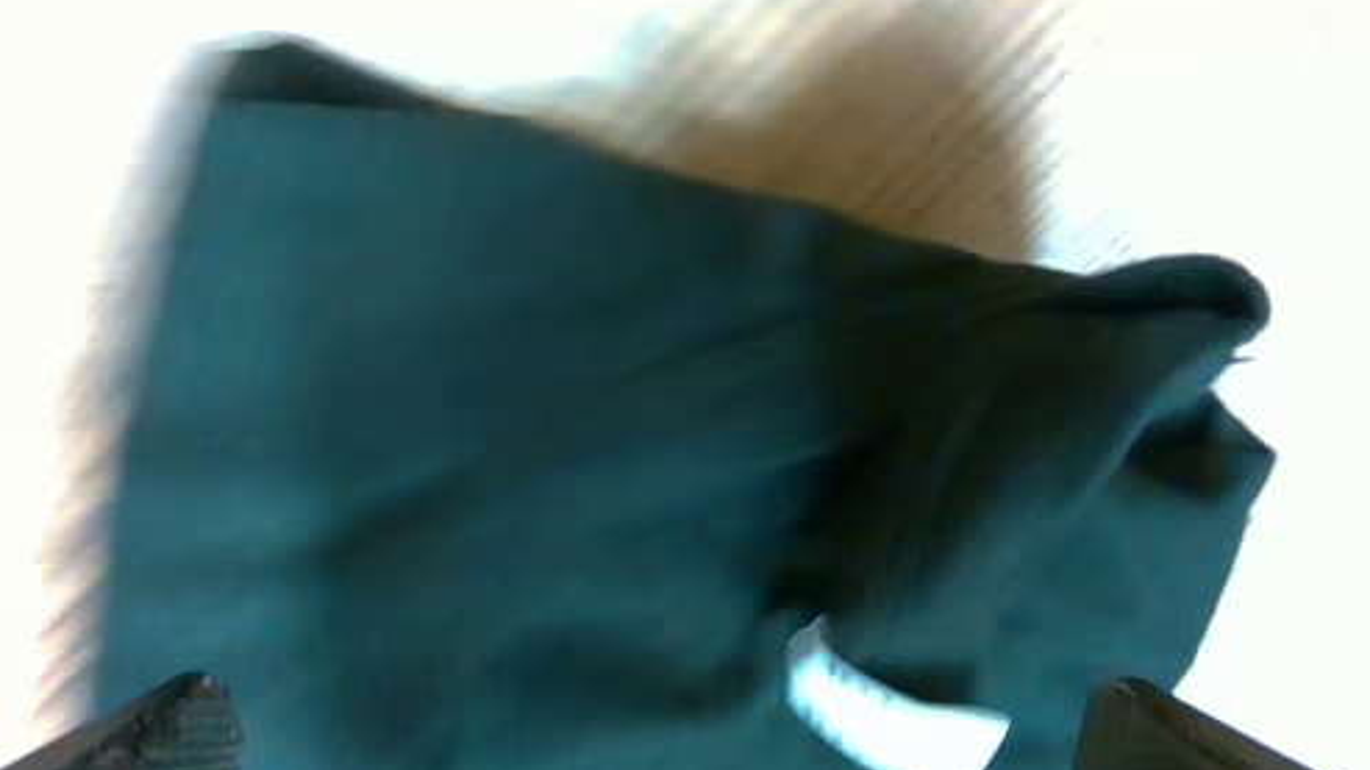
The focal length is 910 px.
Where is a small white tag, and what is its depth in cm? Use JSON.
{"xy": [921, 743], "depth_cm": 14.7}
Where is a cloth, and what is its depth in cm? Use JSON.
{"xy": [582, 421], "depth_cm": 16.3}
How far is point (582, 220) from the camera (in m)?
0.161
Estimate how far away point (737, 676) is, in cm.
16.4
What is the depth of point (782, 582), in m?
0.162
